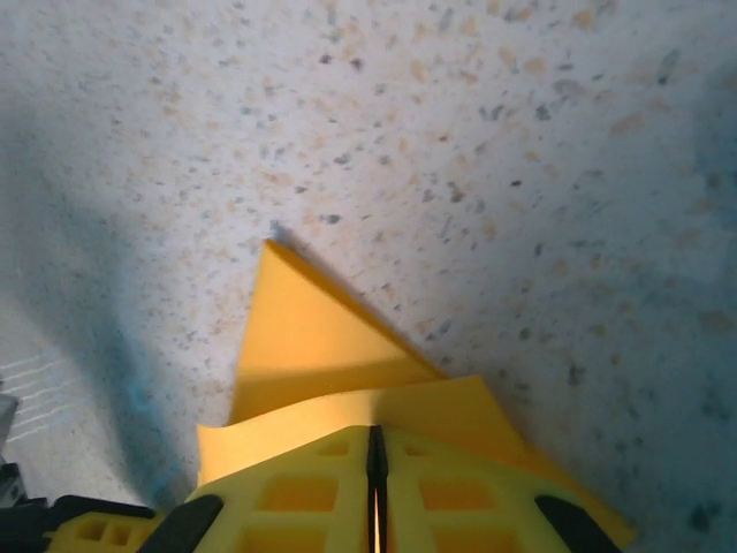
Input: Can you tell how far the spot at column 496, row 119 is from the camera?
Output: 0.071m
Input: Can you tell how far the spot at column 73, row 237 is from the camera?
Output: 0.215m
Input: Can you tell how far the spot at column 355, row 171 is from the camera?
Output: 0.092m
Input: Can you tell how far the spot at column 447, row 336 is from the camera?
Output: 0.086m
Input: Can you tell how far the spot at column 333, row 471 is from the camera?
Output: 0.069m
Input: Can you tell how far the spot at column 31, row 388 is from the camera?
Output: 0.366m
